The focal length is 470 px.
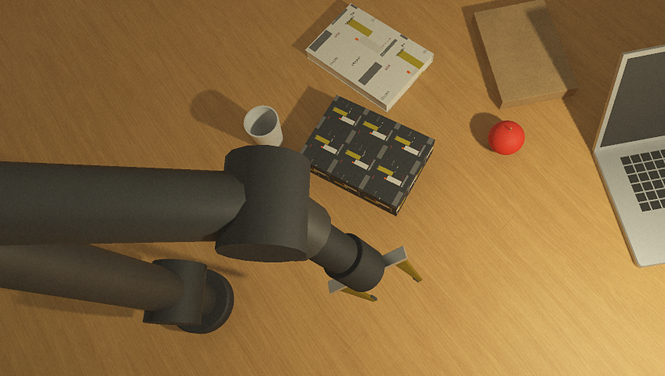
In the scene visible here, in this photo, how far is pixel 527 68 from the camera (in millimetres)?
970

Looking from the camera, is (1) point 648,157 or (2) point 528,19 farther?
(2) point 528,19

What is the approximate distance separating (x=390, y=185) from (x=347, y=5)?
0.494 m

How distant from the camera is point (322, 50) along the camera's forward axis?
41.21 inches

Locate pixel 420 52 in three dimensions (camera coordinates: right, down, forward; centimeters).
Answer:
(19.1, -29.5, 101.6)

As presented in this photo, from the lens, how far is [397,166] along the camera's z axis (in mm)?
901

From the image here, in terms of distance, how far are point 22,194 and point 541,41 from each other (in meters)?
0.976

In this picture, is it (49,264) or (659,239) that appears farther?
(659,239)

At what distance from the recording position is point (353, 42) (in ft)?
3.427

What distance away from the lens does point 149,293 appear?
26.63 inches

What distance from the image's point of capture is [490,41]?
1003 millimetres

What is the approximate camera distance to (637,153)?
90.2cm

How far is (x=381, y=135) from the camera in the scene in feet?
3.041

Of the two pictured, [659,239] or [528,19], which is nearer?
[659,239]

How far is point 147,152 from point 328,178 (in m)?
0.421

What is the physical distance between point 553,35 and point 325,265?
2.516 ft

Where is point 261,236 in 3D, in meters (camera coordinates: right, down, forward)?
(-0.065, 0.045, 0.429)

